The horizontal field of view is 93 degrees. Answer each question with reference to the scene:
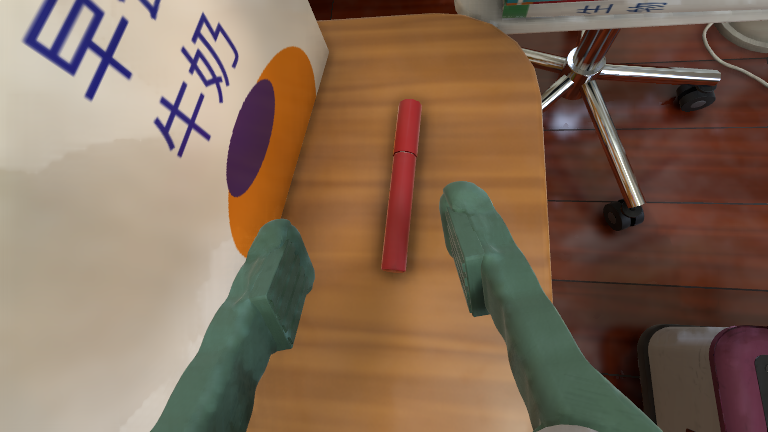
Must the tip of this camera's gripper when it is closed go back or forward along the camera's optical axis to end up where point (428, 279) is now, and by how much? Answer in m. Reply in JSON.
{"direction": "forward", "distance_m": 0.102}

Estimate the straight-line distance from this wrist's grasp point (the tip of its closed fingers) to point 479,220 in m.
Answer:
0.042

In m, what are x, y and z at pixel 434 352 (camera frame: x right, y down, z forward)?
(0.031, 0.083, 0.224)

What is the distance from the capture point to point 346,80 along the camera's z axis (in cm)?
29.1

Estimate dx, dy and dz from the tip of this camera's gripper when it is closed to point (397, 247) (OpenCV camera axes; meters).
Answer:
(0.012, 0.012, 0.095)

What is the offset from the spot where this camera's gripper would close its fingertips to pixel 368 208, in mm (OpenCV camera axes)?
(-7, -13, 122)

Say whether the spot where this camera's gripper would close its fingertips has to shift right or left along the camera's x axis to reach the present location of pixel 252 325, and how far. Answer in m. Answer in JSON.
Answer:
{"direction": "left", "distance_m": 0.032}

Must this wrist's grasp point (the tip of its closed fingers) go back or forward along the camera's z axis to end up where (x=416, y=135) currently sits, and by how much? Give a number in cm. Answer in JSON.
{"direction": "forward", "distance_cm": 11.8}

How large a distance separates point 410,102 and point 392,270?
11.8 cm

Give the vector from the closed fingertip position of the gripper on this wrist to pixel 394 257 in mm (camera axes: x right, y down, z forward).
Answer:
(10, 18, 93)

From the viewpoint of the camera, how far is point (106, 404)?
146 mm

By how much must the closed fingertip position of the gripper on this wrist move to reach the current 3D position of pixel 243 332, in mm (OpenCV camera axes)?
(-33, 22, -40)

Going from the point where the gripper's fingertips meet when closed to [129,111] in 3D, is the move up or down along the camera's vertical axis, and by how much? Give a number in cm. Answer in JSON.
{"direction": "up", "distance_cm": 4.7}

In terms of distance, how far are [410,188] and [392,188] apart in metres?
0.012

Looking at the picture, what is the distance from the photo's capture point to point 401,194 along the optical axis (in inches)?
9.44

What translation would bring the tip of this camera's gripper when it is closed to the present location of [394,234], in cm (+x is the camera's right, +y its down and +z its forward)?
(1.0, 0.4, 9.7)

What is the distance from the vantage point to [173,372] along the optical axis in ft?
0.594

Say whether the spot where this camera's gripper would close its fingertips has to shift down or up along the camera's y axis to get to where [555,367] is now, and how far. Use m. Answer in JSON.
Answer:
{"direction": "down", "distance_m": 0.019}

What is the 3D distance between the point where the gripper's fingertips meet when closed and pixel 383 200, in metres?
0.123
